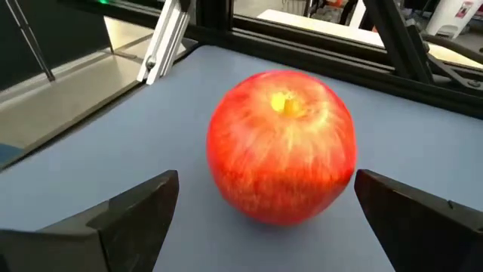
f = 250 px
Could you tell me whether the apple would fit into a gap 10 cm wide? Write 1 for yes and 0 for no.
1
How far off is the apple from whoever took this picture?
9.1 cm or so.
